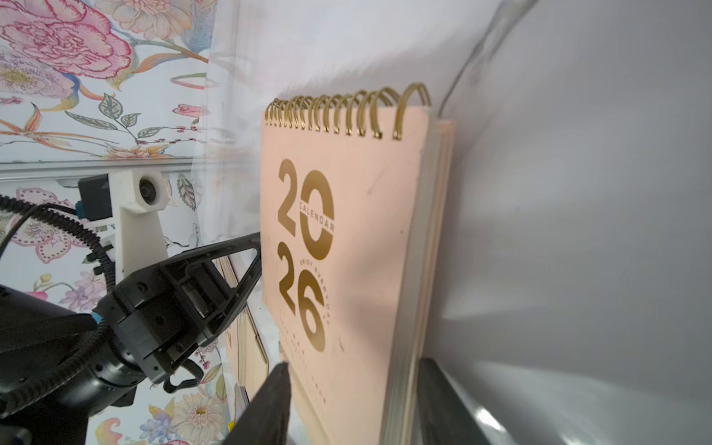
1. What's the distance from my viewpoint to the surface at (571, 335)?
2.6 inches or so.
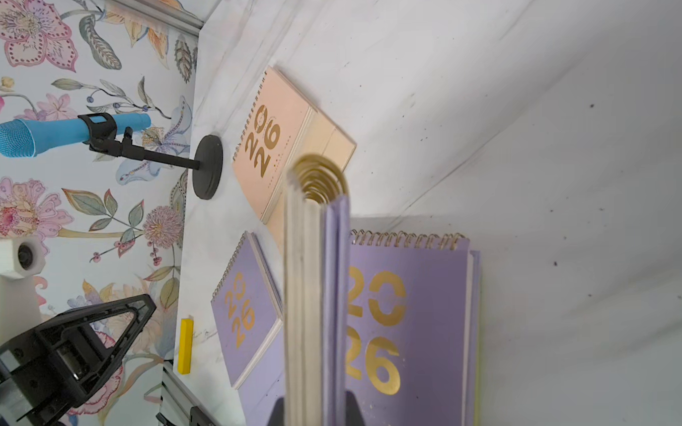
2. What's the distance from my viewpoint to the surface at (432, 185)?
10.4 inches or so.
